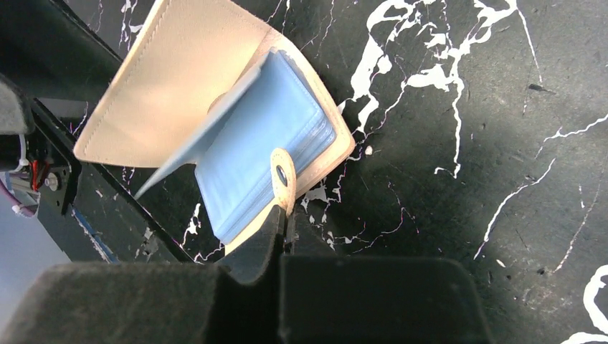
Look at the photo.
Is it the card holder near (215, 107) or pixel (71, 240) that's closer to the camera? Use a full sentence.
Between the card holder near (215, 107) and pixel (71, 240), the one closer to the camera is the card holder near (215, 107).
dist pixel (319, 47) to the card holder near (215, 107)? Use a full sentence.
The distance of pixel (319, 47) from the card holder near (215, 107) is about 65mm.
What's the range from the camera to pixel (196, 71)? Tell me briefly.
From the lens, pixel (196, 71) is about 149mm away.
From the viewpoint of this shot, is pixel (319, 47) under 370mm away?
Yep
